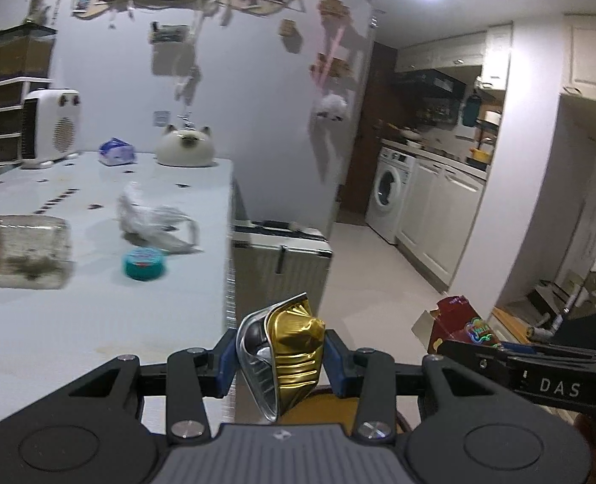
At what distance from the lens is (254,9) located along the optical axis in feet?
2.814

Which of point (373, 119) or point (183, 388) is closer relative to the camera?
point (183, 388)

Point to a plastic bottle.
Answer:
[6, 247]

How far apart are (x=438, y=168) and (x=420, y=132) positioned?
113.9 cm

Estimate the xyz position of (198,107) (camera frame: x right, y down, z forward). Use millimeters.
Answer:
(-331, -463, 971)

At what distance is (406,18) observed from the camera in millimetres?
1973

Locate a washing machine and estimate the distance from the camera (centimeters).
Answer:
(388, 192), 282.3 centimeters

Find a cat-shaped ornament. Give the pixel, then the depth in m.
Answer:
(184, 149), 0.820 m

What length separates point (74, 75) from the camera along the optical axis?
81.2cm

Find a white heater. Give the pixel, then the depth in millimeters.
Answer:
(50, 128), 660 millimeters

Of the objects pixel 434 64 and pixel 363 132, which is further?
pixel 363 132

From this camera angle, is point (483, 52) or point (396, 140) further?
point (396, 140)

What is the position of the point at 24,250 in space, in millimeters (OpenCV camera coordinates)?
(-282, 3, 238)

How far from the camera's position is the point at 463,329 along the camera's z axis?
0.602 feet

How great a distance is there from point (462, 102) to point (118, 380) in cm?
317.7

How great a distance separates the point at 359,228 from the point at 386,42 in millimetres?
1982

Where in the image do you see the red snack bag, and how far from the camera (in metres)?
(462,327), 0.185 metres

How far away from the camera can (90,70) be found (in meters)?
0.824

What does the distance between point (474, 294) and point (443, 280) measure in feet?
1.143

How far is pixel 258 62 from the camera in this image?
944 mm

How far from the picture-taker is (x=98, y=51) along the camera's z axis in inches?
31.59

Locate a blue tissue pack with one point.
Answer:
(116, 152)

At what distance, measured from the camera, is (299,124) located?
105.6cm
